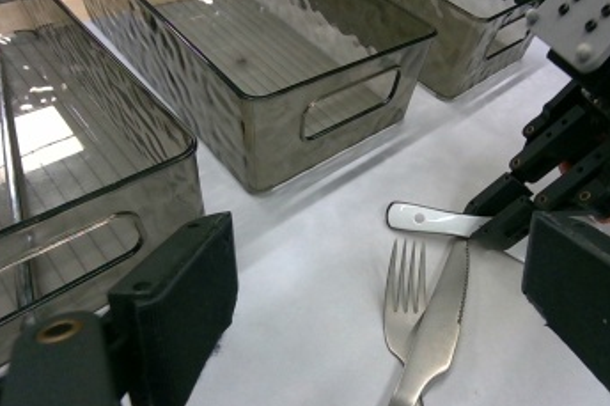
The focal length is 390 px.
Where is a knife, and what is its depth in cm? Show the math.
Position in the image: (435, 335)
Edges: (419, 326), (456, 339)
Apparent size = √((456 - 419)² + (339 - 326)²) = 39 px
Physical size ≈ 2.0 cm
Distance from the camera = focal length · physical size / apparent size = 390 · 2.0 / 39 = 20.0 cm
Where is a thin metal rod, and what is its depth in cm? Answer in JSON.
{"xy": [13, 156], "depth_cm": 22.8}
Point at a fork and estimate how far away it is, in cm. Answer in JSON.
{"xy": [405, 298], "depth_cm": 21.9}
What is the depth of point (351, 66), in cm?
21.7
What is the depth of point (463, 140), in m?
0.315
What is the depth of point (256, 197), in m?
0.244
